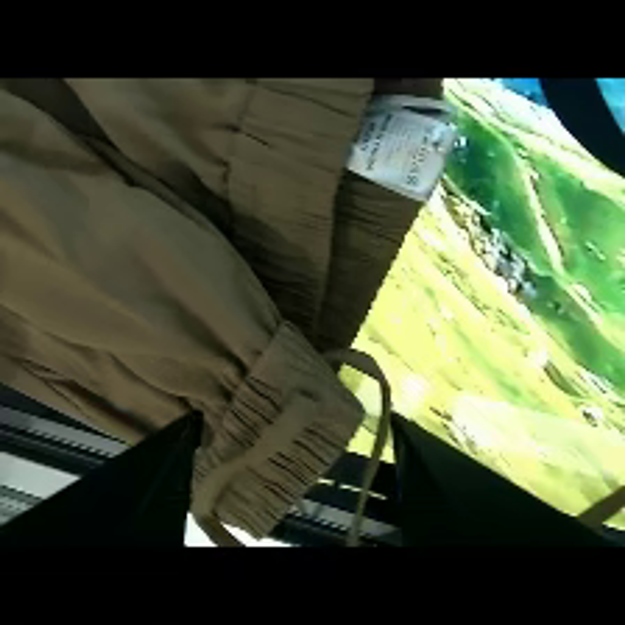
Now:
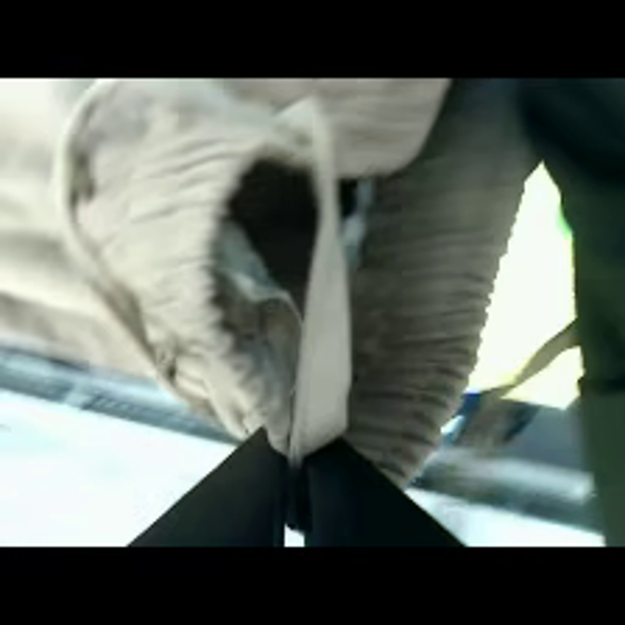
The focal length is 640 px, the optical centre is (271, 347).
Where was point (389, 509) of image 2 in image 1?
on the gripper
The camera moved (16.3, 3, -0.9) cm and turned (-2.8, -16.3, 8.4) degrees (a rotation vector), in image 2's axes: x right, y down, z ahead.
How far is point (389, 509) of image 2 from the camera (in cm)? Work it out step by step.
Same point in image 1: it moves with the camera, so can't triangulate
Depth by eye ≈ 11.0 cm
